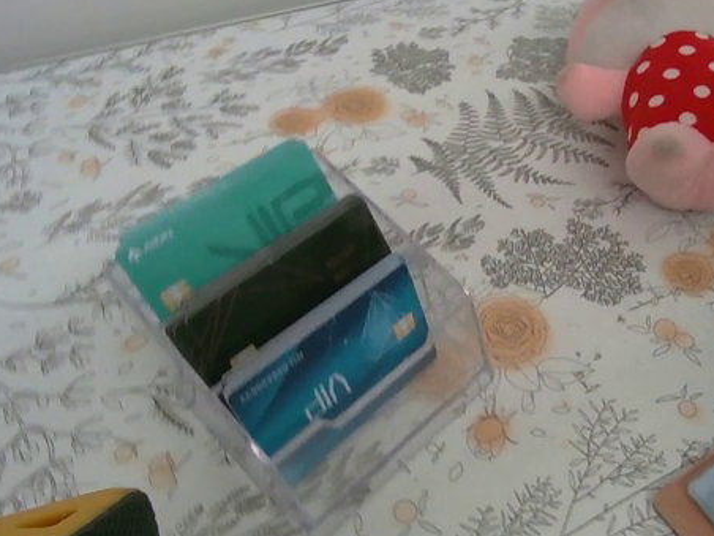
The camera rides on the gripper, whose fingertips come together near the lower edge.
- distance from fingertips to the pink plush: 32 cm
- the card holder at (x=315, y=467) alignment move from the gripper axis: left 5 cm, then down 10 cm
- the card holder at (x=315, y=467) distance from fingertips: 16 cm
